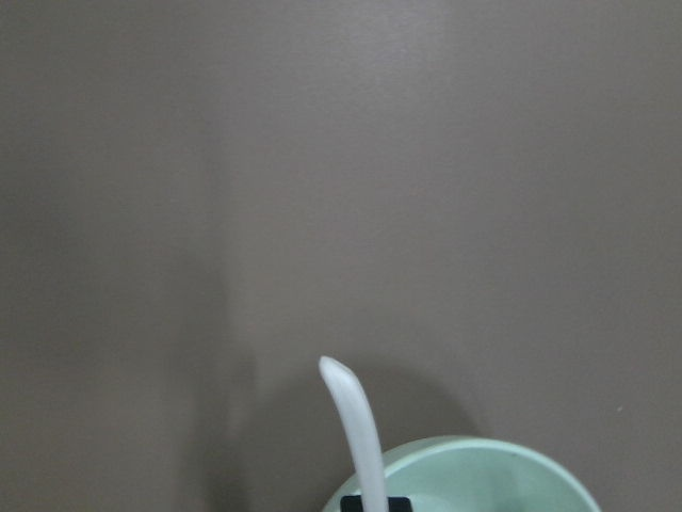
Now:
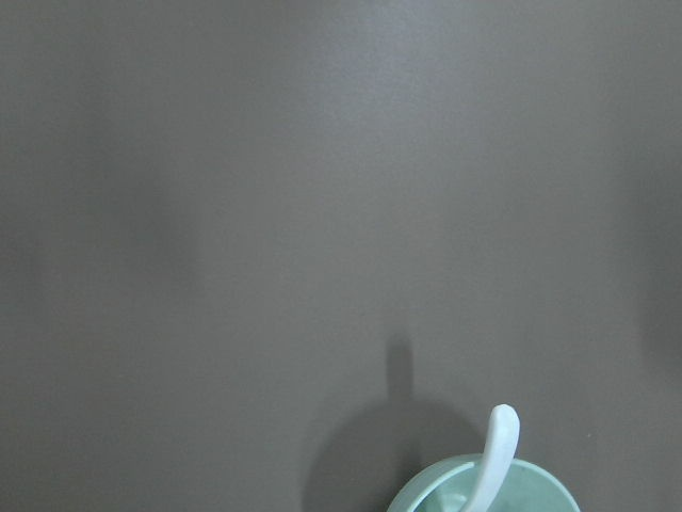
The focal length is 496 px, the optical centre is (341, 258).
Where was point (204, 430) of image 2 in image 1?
[71, 411]
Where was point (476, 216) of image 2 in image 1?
[449, 114]
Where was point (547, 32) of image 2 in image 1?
out of view
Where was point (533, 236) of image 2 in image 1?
[530, 140]
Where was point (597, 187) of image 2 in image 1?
[616, 74]
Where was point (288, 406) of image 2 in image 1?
[191, 377]
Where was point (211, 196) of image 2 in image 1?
[69, 94]
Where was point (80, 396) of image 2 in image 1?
out of view
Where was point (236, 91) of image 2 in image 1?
out of view
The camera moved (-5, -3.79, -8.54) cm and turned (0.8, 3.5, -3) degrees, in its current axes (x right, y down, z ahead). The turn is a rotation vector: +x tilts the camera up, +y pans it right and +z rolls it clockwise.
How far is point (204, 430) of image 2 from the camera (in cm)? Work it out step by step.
Same point in image 1: (71, 411)
Lens distortion: small
With the camera's turn undone = (71, 411) rotated by (-0.8, -3.5, 3) degrees = (21, 409)
Shift in x = 21 - 204 = -183 px
Pixels from centre = 21 - 341 = -320 px
Depth = (focal length * move right - pixels from centre * move ahead) / shift = (496 * (-5) - (-320) * (-8.54)) / (-183) = (-2480 - 2732.8) / (-183) = -5212.8 / (-183) = 28.5 cm
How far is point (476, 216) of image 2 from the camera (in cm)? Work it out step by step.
Same point in image 1: (449, 114)
Lens distortion: small
With the camera's turn undone = (449, 114) rotated by (-0.8, -3.5, 3) degrees = (424, 128)
Shift in y = 128 - 216 = -88 px
Pixels from centre = 128 - 258 = -130 px
Depth = (focal length * move down - pixels from centre * move ahead) / shift = (496 * (-3.79) - (-130) * (-8.54)) / (-88) = (-1879.84 - 1110.2) / (-88) = -2990.04 / (-88) = 34.0 cm
